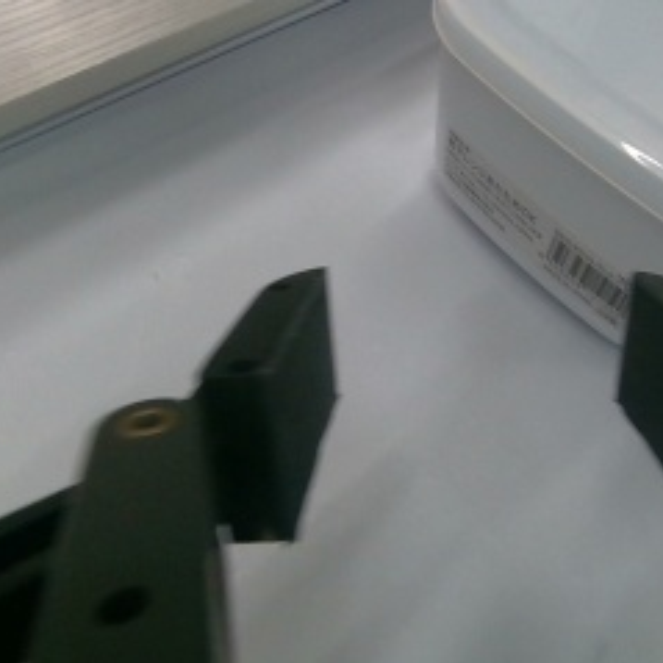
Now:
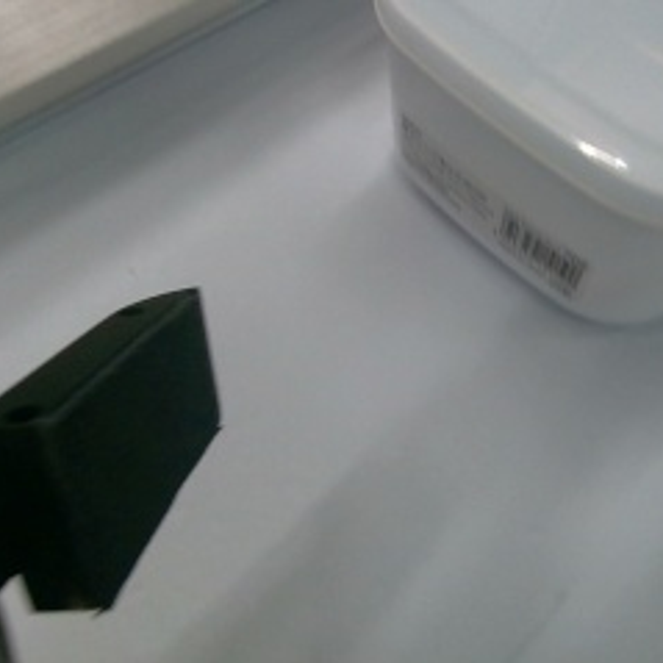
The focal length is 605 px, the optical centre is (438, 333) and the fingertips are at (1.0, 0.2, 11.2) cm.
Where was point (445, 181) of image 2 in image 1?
[490, 201]
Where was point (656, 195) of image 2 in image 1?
out of view
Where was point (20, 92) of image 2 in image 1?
[55, 88]
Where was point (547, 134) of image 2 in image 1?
[611, 149]
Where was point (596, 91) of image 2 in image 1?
[659, 109]
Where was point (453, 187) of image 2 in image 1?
[499, 207]
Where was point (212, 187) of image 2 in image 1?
[245, 194]
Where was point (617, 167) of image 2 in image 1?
out of view
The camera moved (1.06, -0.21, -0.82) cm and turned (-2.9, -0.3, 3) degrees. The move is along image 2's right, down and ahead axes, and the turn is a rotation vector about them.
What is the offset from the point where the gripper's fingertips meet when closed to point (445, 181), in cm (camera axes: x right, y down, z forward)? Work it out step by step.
In image 1: (490, 201)
Lens distortion: small
Corrected for the turn = (490, 201) rotated by (2.9, 0.3, -3) degrees = (486, 166)
Shift in x = 486 − 445 = 41 px
Pixels from centre = 486 − 438 = 48 px
Depth = (focal length × move right − pixels from centre × move ahead) ÷ shift = (605 × 1.06 − 48 × (-0.82)) ÷ 41 = (641.3 − (-39.36)) ÷ 41 = 680.66 ÷ 41 = 16.6 cm
Right of the camera = (x − centre x) × depth ÷ focal length = (445 − 438) × 16.6 ÷ 605 = 0.2 cm
Down from the camera = (y − centre y) × depth ÷ focal length = (181 − 333) × 16.6 ÷ 605 = -4.2 cm
Offset = (right, down, depth) − fingertips = (0.2, -4.2, 16.6) − (1.0, 0.2, 11.2) = (-0.8, -4.4, 5.4) cm
Would closing now pinch that exact spot? no
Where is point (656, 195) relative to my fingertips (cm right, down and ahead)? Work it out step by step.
In image 1: out of view, so can't triangulate
Depth ≈ 11.7 cm
Right of the camera = (x − centre x) × depth ÷ focal length = (656 − 438) × 11.7 ÷ 605 = 4.2 cm
Down from the camera = (y − centre y) × depth ÷ focal length = (195 − 333) × 11.7 ÷ 605 = -2.7 cm
Offset = (right, down, depth) − fingertips = (4.2, -2.7, 11.7) − (1.0, 0.2, 11.2) = (3.2, -2.9, 0.5) cm
Would closing now pinch that exact spot? no
